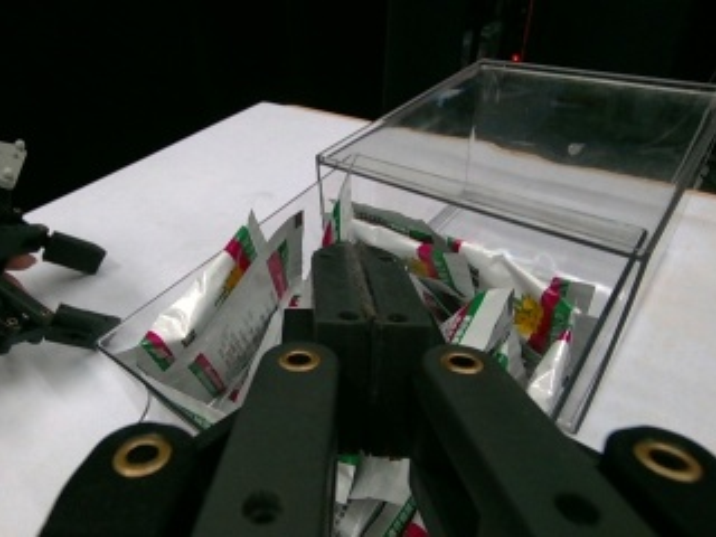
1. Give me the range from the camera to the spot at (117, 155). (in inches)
Roughly 53.2 inches
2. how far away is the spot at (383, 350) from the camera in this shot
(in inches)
Roughly 3.2 inches
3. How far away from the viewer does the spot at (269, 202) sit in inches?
Roughly 17.4 inches
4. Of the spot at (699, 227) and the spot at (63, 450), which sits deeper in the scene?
The spot at (699, 227)
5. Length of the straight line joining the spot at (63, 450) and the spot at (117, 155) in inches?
Roughly 51.3 inches
